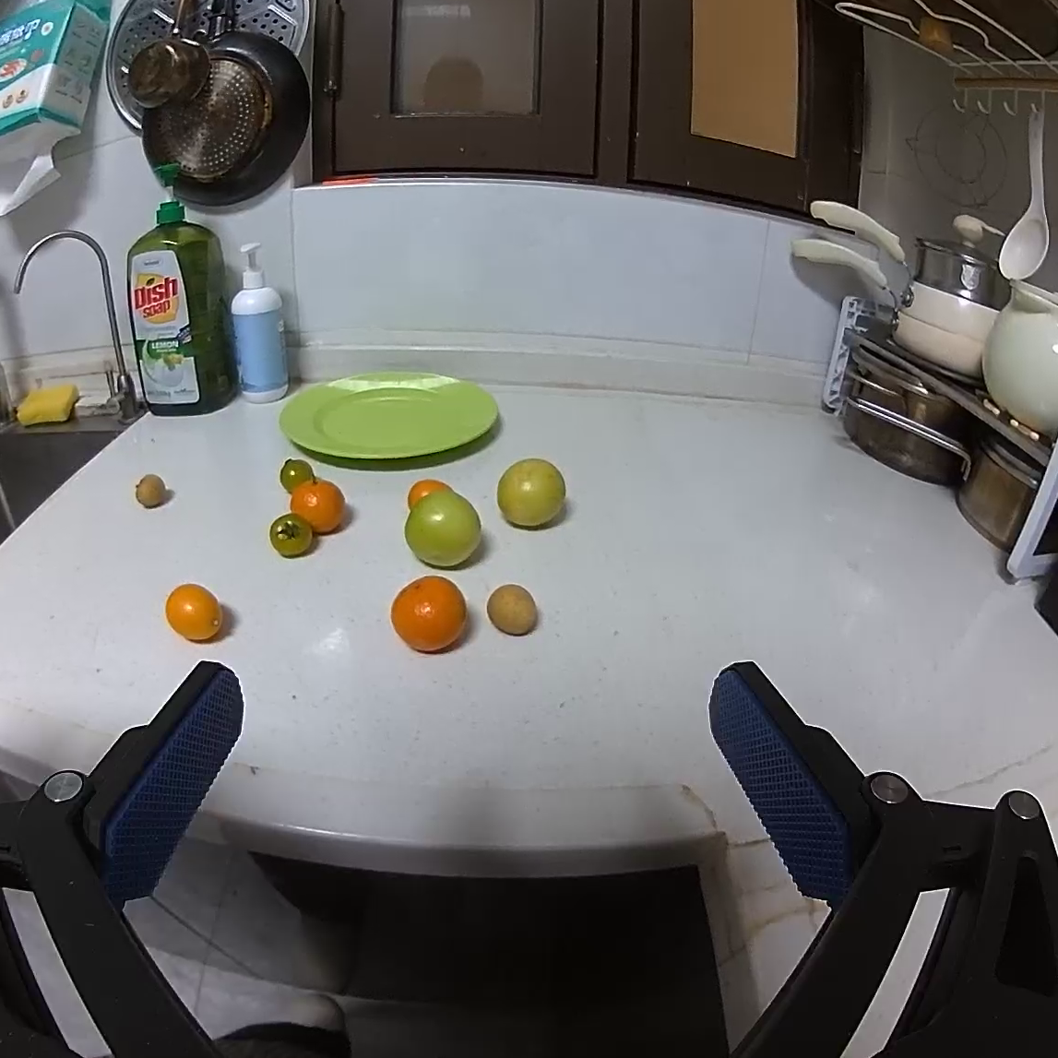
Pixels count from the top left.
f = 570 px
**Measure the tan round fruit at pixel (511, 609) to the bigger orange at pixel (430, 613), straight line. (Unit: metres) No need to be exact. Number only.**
0.05

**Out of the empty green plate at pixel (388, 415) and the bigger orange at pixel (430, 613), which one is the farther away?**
empty green plate

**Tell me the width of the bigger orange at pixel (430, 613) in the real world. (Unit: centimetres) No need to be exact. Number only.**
4

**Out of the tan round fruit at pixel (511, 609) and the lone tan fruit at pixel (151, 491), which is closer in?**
tan round fruit

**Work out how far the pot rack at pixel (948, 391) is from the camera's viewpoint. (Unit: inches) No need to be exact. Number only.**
17

